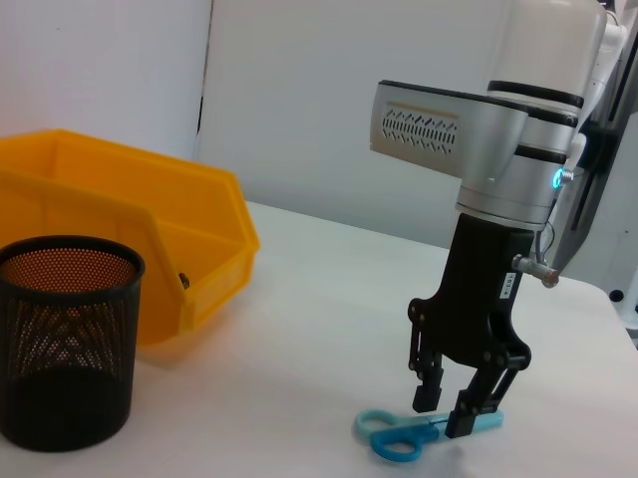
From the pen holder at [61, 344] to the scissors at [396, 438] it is twenty-two centimetres.
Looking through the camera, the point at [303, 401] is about forty-four centimetres away.
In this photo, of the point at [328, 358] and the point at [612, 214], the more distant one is the point at [612, 214].
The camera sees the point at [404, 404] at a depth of forty-six centimetres.
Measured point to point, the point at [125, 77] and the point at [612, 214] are one hundred sixty-five centimetres apart.
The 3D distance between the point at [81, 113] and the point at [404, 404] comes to forty-two centimetres.
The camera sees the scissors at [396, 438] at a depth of forty-one centimetres.
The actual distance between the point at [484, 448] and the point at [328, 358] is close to fourteen centimetres.
